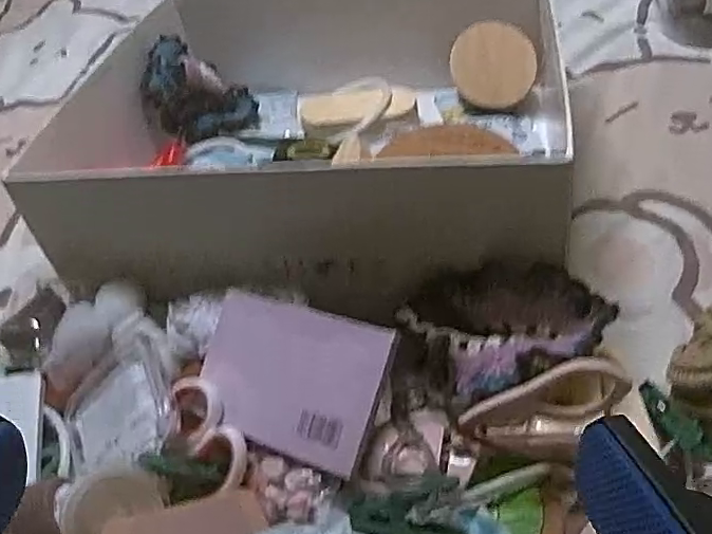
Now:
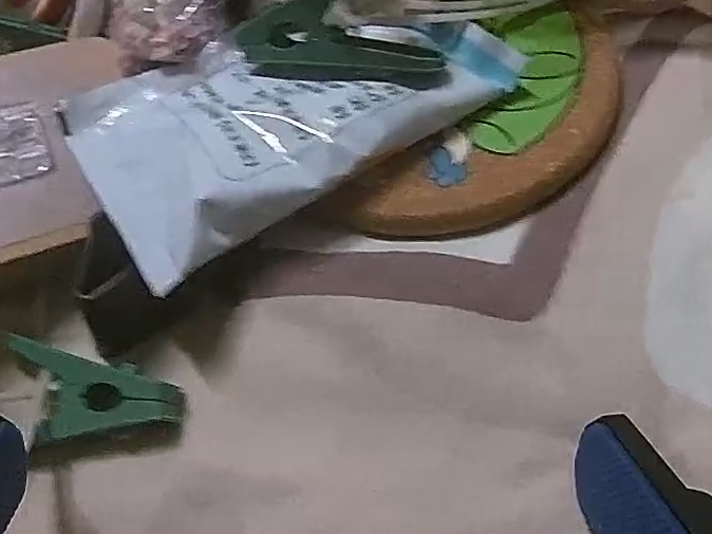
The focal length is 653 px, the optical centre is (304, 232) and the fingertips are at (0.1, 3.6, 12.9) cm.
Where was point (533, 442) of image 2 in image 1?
out of view
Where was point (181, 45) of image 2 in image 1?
[306, 508]
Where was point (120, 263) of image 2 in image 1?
out of view
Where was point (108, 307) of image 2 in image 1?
out of view
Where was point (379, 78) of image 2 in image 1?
out of view
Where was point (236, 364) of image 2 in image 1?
out of view
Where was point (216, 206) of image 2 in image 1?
out of view
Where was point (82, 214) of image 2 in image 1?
out of view
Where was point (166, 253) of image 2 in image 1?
out of view
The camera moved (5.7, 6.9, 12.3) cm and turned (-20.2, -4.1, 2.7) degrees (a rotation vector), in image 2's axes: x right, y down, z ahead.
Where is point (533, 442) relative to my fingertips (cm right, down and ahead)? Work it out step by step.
In image 1: out of view, so can't triangulate
Estimated depth ≈ 11.1 cm
Right of the camera ≈ 4.2 cm
Down from the camera ≈ 3.9 cm
From the fingertips = (right, down, depth) − fingertips = (4.2, 3.9, 11.1) − (0.1, 3.6, 12.9) = (4.1, 0.3, -1.8) cm
Between the fingers? maybe
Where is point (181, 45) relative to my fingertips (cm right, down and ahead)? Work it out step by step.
In image 1: (306, 508)
Lens distortion: too large to triangulate
Estimated depth ≈ 16.3 cm
Right of the camera ≈ -3.2 cm
Down from the camera ≈ -4.8 cm
From the fingertips = (right, down, depth) − fingertips = (-3.2, -4.8, 16.3) − (0.1, 3.6, 12.9) = (-3.3, -8.4, 3.4) cm
Between the fingers? no
